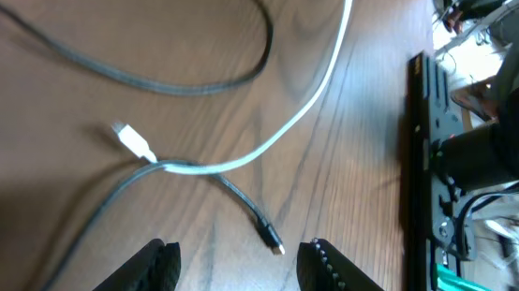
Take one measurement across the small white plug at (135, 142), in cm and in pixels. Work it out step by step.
Actual size ≈ 3.8 cm
Opposite edges: (116, 123), (154, 162)
Size in the image = √((154 − 116)² + (162 − 123)²) = 54 px
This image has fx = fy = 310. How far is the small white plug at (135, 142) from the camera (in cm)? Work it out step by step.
Distance from the camera = focal length × actual size / size in the image = 310 × 3.8 / 54 = 21.8 cm
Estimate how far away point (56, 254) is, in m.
0.17
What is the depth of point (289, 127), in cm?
29.2
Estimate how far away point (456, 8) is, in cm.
289.5
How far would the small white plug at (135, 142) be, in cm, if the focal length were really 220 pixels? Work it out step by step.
Distance from the camera = focal length × actual size / size in the image = 220 × 3.8 / 54 = 15.5 cm
